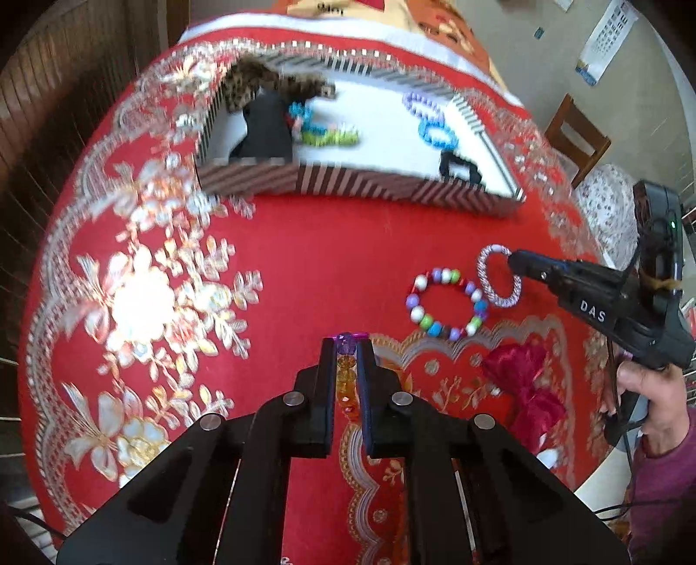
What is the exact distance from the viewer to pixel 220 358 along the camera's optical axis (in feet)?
0.49

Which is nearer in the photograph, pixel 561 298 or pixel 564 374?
pixel 561 298

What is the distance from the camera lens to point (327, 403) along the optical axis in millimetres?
77

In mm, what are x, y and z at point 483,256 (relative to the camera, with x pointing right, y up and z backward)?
(135, 28, -237)

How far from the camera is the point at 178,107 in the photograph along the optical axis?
0.714 feet

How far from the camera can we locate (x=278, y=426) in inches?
2.54

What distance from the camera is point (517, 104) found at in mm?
410

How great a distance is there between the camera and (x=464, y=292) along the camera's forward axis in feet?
0.70

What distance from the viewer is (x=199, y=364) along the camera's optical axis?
0.478 ft

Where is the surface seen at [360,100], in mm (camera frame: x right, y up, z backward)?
(20, 234, -283)

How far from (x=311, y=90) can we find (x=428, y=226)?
173 mm

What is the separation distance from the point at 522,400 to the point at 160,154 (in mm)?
397

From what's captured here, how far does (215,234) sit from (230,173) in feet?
0.15

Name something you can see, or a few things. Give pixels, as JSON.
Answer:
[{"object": "bead chain", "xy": [346, 369]}]

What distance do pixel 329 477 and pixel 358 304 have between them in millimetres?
121

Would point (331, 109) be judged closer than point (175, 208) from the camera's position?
No

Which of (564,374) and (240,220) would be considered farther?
(564,374)

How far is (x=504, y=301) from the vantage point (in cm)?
22.5
